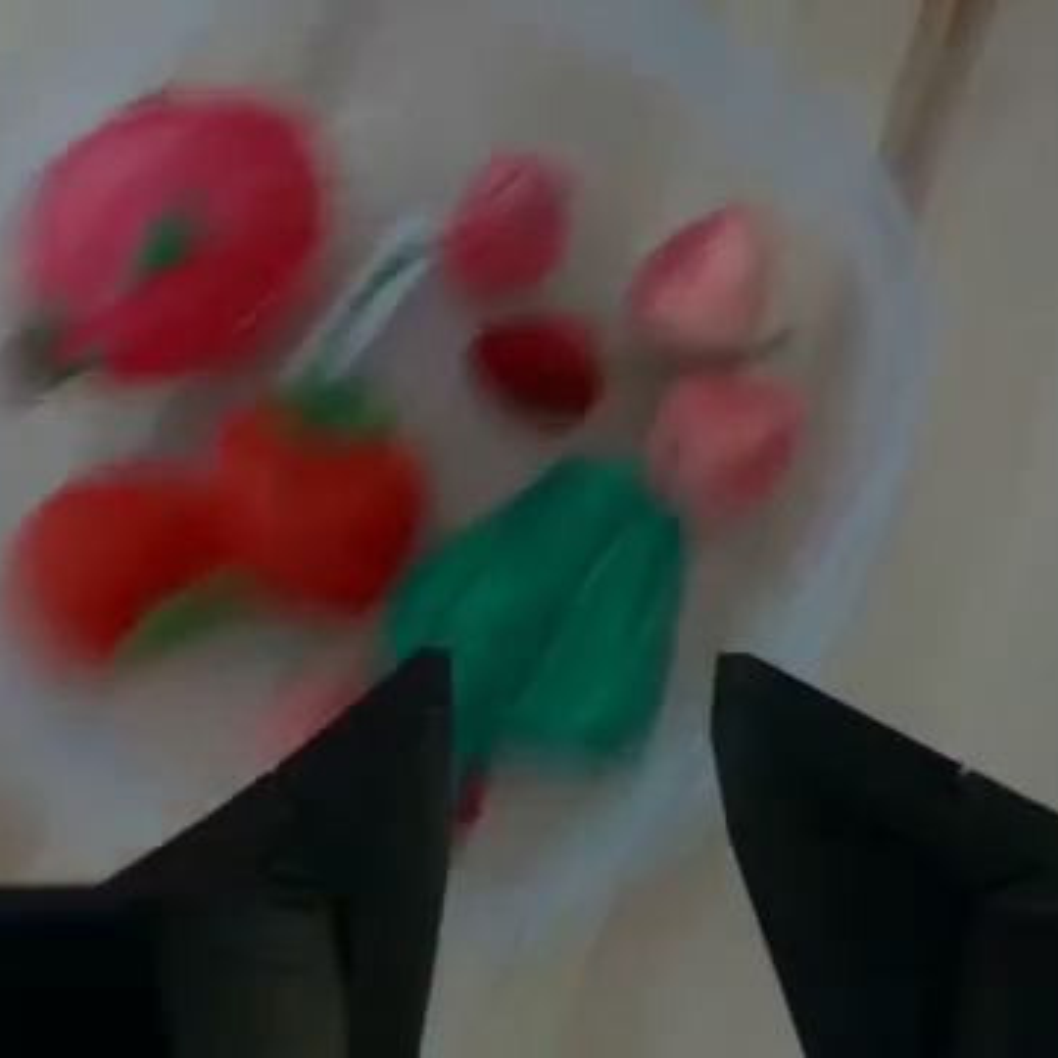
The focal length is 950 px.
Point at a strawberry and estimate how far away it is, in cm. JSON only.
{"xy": [533, 351], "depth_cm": 18.9}
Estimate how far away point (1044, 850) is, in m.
0.062
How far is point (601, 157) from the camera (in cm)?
21.8
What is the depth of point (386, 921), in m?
0.070
